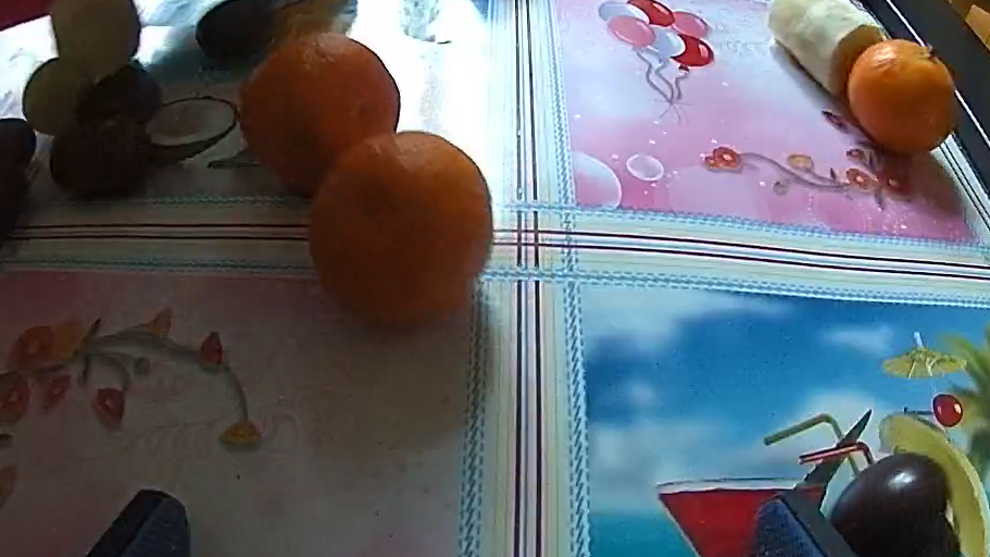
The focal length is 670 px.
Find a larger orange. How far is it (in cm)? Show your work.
Pixel: (400, 230)
Edge pixels: (400, 133), (400, 325)
Apparent span = 325 - 133 = 192 px
Real span ≈ 3.7 cm
Distance from the camera = focal length × real span / apparent span = 670 × 3.7 / 192 = 12.9 cm
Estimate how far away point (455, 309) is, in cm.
14.1
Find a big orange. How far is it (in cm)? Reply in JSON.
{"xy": [901, 97], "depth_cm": 15.7}
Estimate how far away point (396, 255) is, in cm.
12.2
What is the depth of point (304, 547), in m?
0.111
